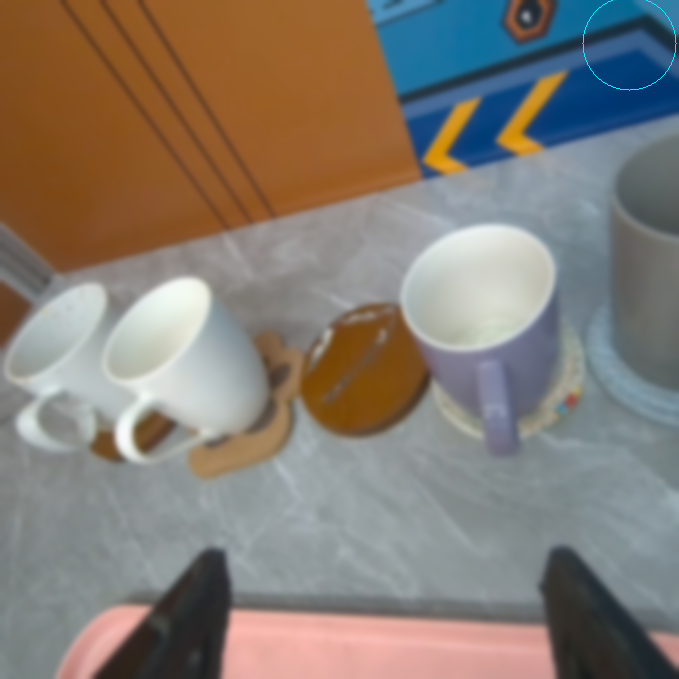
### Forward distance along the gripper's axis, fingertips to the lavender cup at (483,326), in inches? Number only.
9.0

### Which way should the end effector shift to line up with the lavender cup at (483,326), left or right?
right

